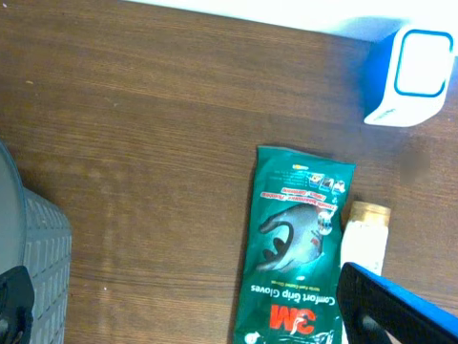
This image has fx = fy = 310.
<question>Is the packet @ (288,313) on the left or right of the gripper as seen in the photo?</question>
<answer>right</answer>
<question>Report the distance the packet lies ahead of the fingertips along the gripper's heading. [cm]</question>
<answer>21.1</answer>
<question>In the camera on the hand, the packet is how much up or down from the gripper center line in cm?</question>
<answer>down by 27.1</answer>
